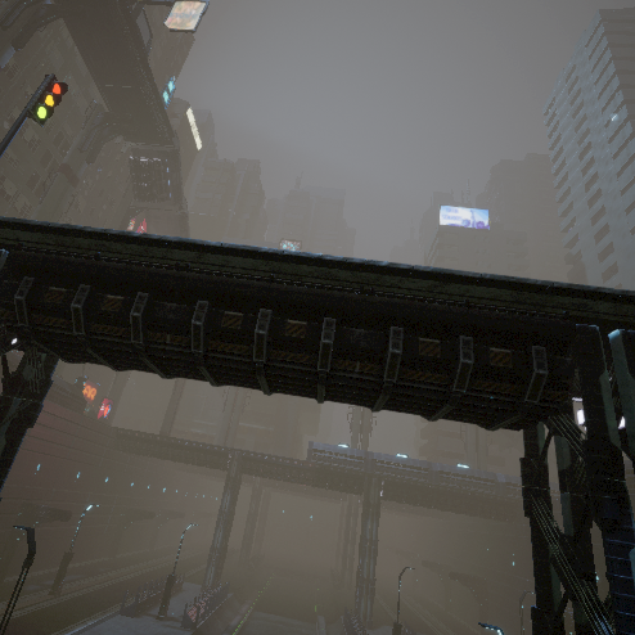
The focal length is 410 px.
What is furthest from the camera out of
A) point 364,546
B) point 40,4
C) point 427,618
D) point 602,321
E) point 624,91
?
point 624,91

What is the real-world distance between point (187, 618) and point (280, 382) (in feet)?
83.7

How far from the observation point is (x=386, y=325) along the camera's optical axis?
8589 millimetres

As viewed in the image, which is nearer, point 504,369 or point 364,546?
point 504,369

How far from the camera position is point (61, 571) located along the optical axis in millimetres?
27338

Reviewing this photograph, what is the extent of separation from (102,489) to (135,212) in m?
29.4

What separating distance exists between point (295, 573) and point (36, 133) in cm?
6507

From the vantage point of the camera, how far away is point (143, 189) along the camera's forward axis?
137 feet

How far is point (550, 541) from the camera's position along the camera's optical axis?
29.5 feet

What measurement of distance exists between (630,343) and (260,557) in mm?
60898

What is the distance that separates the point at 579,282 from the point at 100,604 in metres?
65.2

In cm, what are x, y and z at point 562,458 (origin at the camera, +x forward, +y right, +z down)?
(1035, 579, 334)

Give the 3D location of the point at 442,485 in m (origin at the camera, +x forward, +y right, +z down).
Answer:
(39.11, 11.30, 15.31)

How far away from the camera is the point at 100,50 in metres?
31.9

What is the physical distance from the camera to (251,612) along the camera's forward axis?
3747 centimetres

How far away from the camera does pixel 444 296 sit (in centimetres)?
878

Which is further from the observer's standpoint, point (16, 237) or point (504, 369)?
point (16, 237)

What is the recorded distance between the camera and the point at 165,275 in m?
8.59

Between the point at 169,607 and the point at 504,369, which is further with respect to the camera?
the point at 169,607

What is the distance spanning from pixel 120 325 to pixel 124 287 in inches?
33.5

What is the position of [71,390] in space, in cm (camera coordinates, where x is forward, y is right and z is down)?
(3396, -2109, 615)

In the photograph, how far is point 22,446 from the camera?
28228 millimetres

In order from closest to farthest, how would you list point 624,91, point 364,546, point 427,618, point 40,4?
point 40,4 < point 364,546 < point 427,618 < point 624,91
